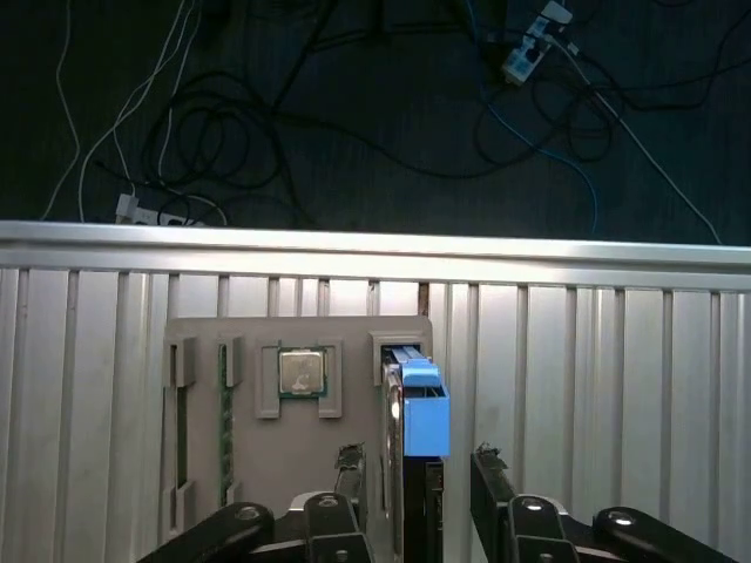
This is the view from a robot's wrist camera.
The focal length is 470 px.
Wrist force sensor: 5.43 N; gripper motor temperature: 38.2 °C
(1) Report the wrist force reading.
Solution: 5.43 N
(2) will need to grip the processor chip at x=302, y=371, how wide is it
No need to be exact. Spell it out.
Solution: Three centimetres.
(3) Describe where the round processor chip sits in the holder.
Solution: The processor chip is square rather than round, and it sits in the upper middle part of the grey holder.
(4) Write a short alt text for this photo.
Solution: Open black gripper jaws over a ribbed metal table with a grey holder of computer parts, and tangled cables on the dark floor beyond.
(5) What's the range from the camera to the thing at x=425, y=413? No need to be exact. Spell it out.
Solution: Twenty-one centimetres.
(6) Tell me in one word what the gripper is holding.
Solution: Nothing
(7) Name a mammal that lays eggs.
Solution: The platypus is a mammal that lays eggs.
